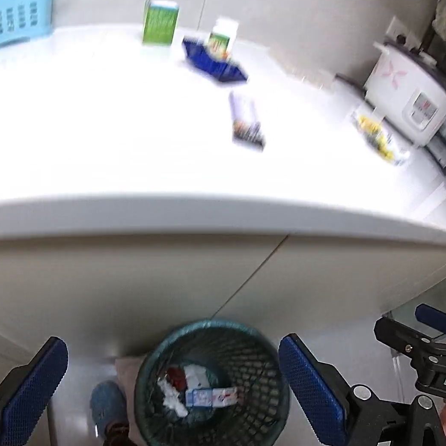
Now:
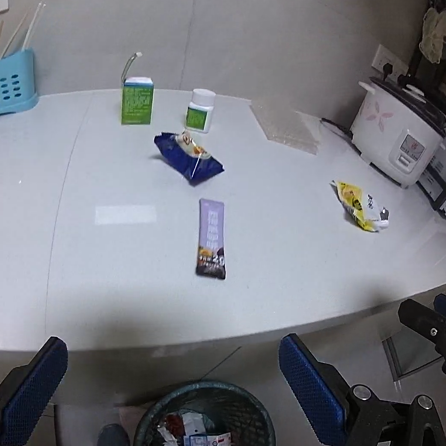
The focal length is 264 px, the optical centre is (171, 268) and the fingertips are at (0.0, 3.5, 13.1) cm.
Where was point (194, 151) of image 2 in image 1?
[222, 55]
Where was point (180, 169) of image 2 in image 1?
[208, 70]
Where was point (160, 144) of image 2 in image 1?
[187, 48]
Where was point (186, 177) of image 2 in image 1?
[215, 76]
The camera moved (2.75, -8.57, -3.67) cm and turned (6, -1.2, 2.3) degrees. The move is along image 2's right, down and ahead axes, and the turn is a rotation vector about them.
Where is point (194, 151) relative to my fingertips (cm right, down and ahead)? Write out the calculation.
Match in image 1: (222, 55)
Lens distortion: too large to triangulate
Depth ≈ 28.8 cm
Right of the camera ≈ 2.7 cm
Down from the camera ≈ -13.8 cm
Offset = (right, down, depth) - fingertips = (2.7, -13.8, 28.8) - (0.0, 3.5, 13.1) = (2.7, -17.3, 15.7) cm
Between the fingers? no
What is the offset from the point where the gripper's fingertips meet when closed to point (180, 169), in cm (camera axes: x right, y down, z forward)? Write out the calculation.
Match in image 1: (208, 70)
Lens distortion: too large to triangulate
Depth ≈ 30.7 cm
Right of the camera ≈ 1.1 cm
Down from the camera ≈ -12.1 cm
Offset = (right, down, depth) - fingertips = (1.1, -12.1, 30.7) - (0.0, 3.5, 13.1) = (1.1, -15.6, 17.6) cm
Between the fingers? no
